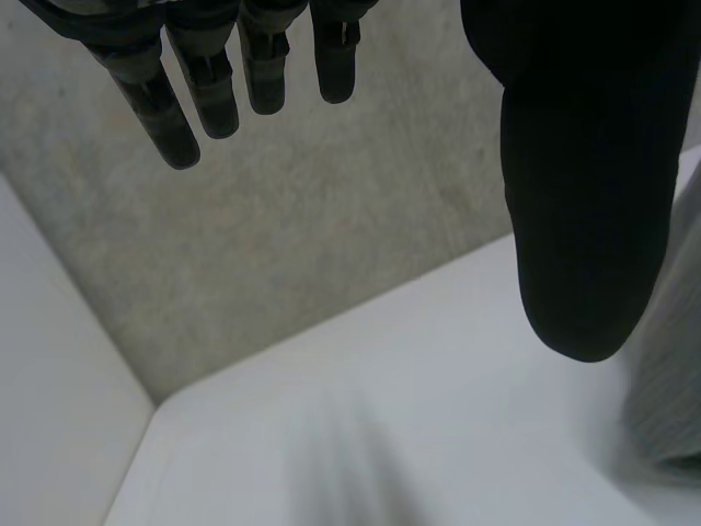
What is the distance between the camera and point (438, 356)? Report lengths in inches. 20.7 inches.
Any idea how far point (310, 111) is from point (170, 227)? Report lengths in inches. 10.8 inches.
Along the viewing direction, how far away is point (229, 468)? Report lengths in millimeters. 474 millimeters.
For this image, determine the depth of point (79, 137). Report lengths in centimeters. 59.6 centimeters.
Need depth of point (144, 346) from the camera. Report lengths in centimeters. 68.4 centimeters.
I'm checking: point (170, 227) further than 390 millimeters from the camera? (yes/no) Yes.
